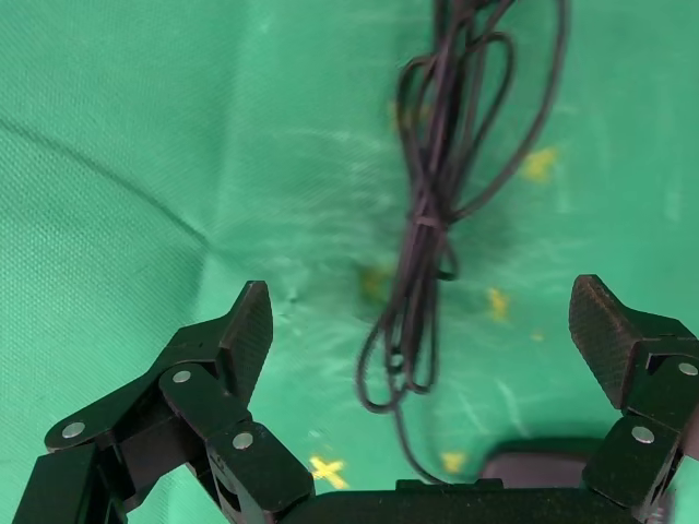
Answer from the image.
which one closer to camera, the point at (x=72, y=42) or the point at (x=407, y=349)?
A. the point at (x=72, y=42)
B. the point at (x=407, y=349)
A
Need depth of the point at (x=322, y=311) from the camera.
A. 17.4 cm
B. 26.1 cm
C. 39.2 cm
A
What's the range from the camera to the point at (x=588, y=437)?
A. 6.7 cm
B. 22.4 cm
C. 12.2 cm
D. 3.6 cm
B
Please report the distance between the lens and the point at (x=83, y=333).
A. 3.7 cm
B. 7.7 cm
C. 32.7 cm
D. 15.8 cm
D
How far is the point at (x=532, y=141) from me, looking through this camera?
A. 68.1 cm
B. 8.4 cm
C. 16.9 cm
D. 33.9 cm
C
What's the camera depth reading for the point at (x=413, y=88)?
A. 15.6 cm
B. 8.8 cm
A
